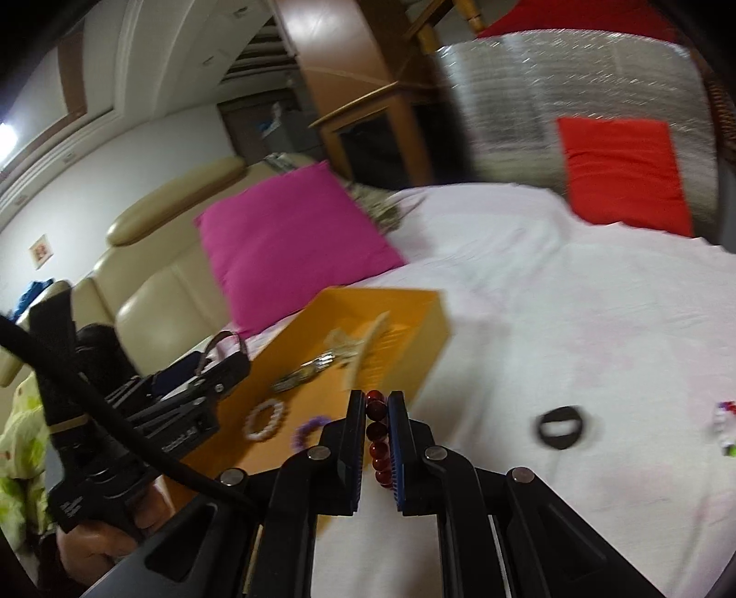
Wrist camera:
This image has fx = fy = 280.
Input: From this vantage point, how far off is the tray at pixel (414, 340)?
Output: 26.9 cm
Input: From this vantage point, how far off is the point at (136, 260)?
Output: 57.8 cm
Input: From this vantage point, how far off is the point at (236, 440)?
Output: 31.7 cm
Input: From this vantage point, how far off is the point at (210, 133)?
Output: 311.1 cm
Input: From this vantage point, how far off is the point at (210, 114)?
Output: 297.3 cm
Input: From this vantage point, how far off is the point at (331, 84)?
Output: 77.7 cm
